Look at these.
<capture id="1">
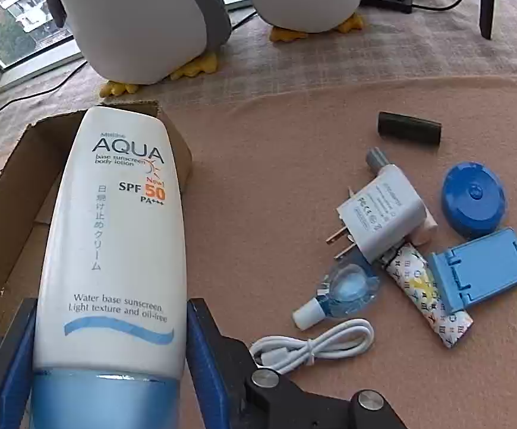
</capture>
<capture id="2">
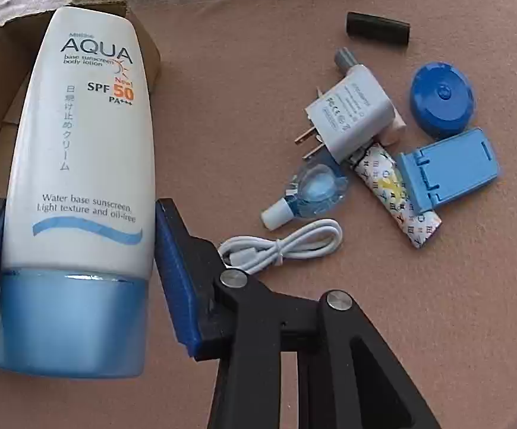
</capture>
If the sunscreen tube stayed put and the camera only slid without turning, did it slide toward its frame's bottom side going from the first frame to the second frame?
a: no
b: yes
b
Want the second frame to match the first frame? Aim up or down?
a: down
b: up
b
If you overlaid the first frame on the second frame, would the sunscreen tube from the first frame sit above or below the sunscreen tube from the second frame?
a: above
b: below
b
